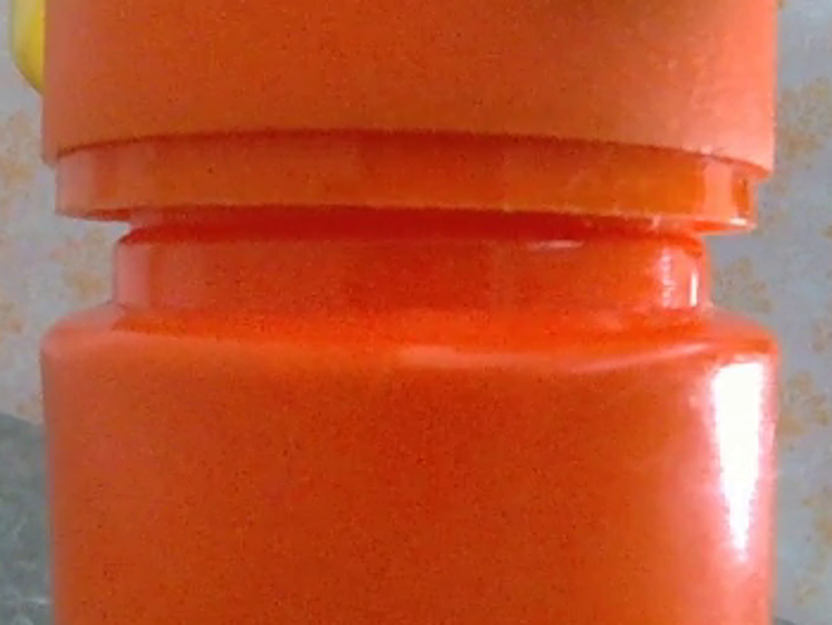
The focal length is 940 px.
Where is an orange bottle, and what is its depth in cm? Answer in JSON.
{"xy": [412, 86], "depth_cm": 4.7}
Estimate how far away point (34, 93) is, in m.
0.627
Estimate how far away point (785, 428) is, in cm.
65.7
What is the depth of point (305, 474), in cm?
4.8
